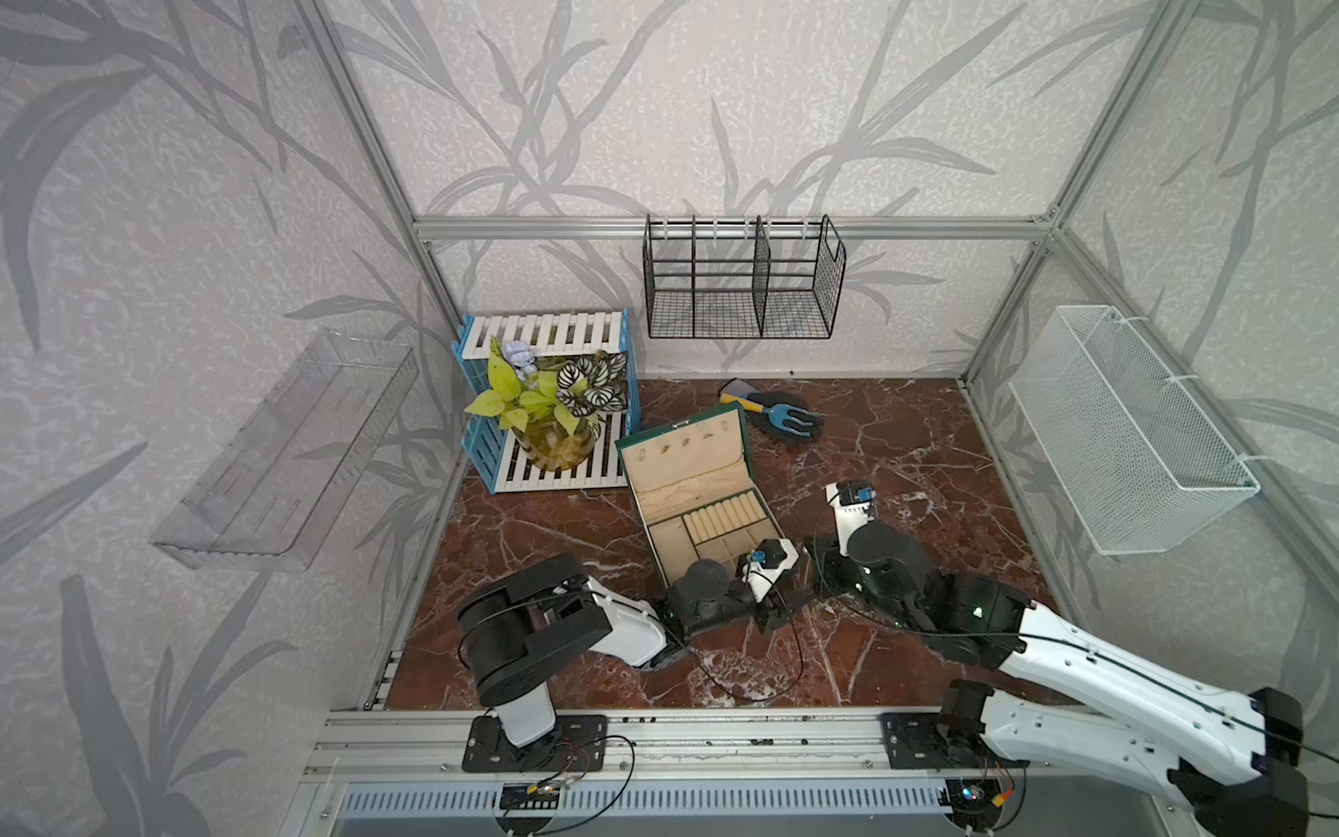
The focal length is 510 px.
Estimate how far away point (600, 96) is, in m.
0.816
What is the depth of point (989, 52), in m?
0.776
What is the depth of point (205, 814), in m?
0.588
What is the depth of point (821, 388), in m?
1.216
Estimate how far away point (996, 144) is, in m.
0.877
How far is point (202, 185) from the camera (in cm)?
58.4
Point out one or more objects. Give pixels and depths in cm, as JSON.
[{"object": "aluminium base rail", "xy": [664, 773], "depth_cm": 73.4}, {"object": "blue fork yellow handle", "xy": [780, 416], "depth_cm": 112.0}, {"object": "glass vase with artificial plants", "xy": [552, 406], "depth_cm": 84.9}, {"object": "blue white picket plant stand", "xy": [550, 400], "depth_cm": 85.1}, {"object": "black blue garden glove", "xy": [735, 388], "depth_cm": 119.8}]
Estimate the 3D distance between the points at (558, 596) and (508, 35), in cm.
79.0
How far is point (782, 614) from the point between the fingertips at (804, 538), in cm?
10.9
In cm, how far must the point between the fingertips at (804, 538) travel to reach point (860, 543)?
19.5
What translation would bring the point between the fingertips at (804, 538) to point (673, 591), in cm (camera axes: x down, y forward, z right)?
4.5, -9.2, -18.2
